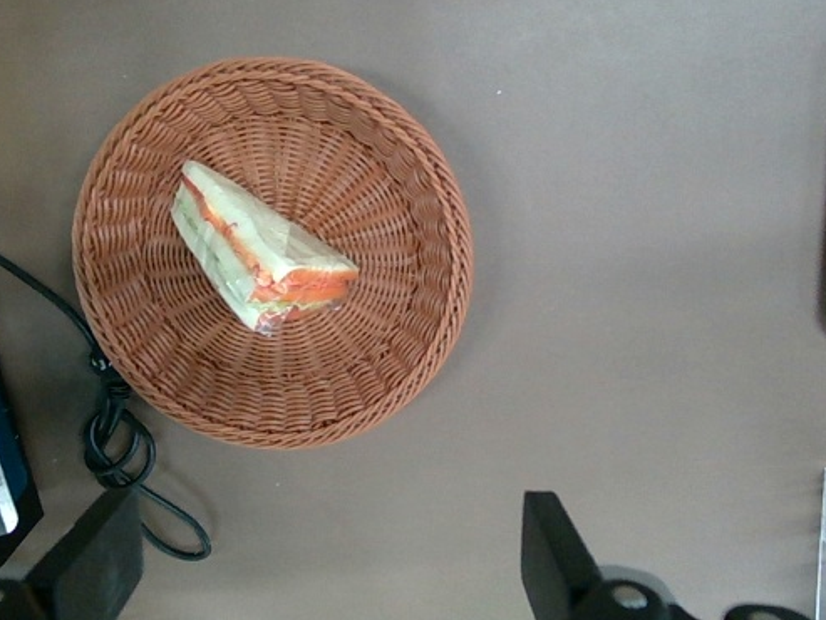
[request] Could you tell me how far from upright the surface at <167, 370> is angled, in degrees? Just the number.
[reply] 32
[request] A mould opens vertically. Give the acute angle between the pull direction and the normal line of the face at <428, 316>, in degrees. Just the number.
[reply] 62
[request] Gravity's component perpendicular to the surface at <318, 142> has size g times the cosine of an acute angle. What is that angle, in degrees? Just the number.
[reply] 11
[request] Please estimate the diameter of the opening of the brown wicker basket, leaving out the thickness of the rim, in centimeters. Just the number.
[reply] 27.2
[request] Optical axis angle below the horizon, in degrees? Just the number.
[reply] 73
